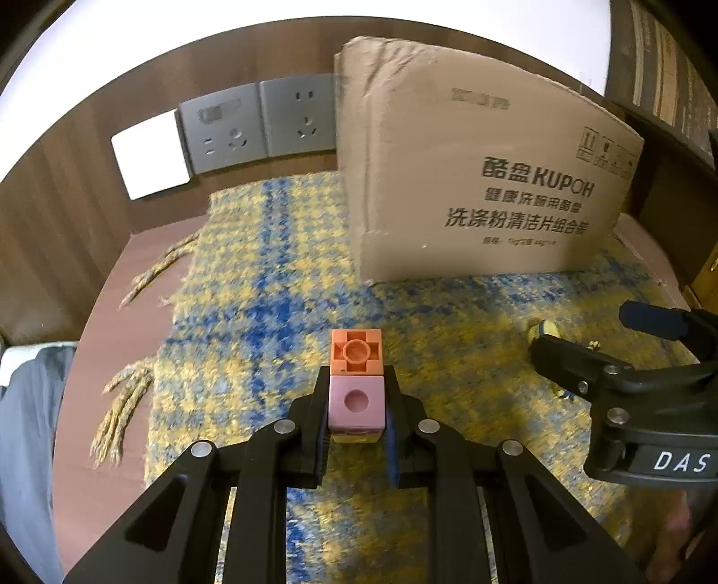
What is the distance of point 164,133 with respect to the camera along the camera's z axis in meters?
0.189

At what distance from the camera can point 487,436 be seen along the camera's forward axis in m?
0.119

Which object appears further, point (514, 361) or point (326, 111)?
point (326, 111)

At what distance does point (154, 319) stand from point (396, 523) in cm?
21.8

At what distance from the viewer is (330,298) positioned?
7.03 inches

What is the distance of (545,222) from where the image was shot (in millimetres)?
154

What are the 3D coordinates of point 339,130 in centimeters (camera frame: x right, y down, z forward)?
(-1.4, -15.0, 20.5)

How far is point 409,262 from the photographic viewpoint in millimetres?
173

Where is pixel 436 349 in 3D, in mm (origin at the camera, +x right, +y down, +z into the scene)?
(46, 26, 154)

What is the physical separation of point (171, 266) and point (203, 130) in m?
0.140

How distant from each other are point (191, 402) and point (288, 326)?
0.074 metres

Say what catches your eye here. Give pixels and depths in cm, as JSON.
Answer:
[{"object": "blocks", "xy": [357, 384], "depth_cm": 9.5}, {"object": "desk", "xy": [135, 270], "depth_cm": 22.4}]

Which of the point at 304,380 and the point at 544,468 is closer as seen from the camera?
the point at 544,468

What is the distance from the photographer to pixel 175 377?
136 mm

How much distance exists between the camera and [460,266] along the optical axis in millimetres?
181

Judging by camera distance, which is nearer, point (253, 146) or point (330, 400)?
point (330, 400)

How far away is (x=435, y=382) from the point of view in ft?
0.461

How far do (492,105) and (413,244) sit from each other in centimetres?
9.4
